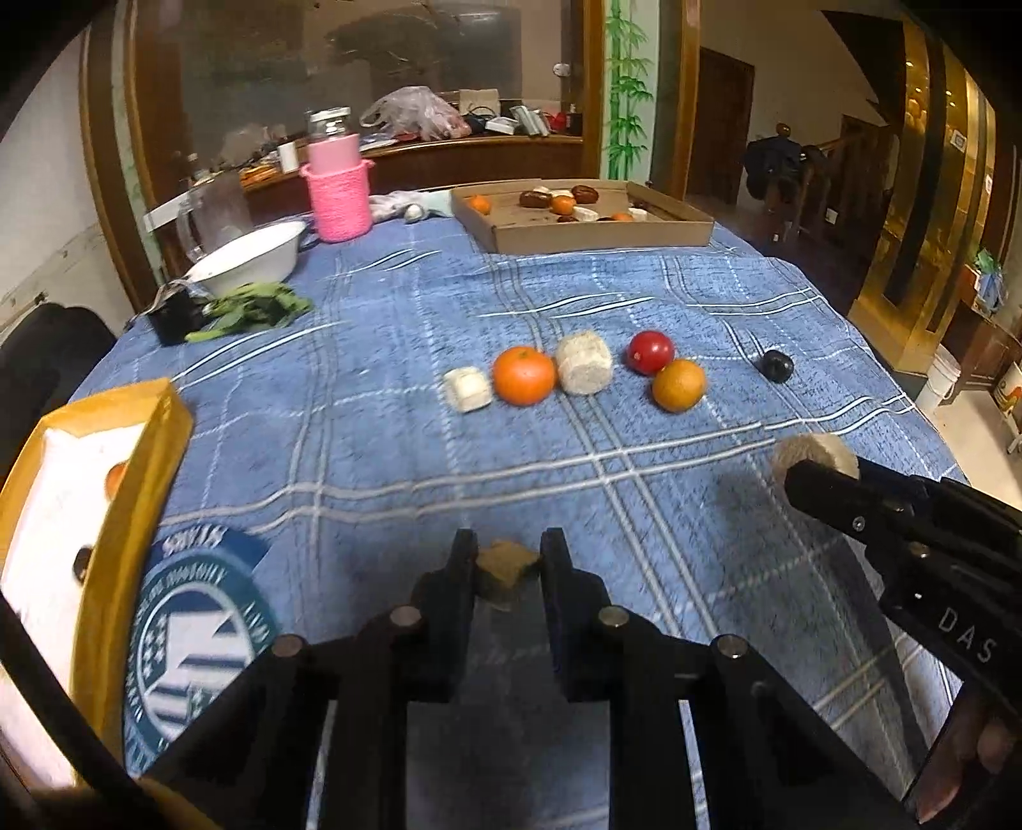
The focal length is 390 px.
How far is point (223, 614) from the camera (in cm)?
13.3
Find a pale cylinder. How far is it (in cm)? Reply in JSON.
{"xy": [584, 364], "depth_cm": 20.9}
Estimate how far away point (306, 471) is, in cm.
18.9
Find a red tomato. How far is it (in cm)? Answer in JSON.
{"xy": [651, 352], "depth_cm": 22.4}
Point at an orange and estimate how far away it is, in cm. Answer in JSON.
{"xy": [524, 375], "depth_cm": 20.7}
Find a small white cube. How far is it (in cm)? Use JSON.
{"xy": [469, 389], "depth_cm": 20.5}
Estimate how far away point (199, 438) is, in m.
0.208
